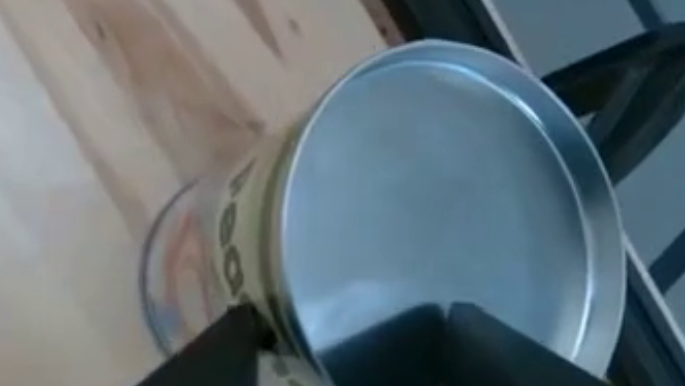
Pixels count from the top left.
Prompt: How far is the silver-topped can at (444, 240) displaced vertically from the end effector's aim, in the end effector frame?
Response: up 0.011 m

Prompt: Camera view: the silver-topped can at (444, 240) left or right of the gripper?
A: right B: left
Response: A

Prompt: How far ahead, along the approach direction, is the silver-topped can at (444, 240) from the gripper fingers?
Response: 0.015 m

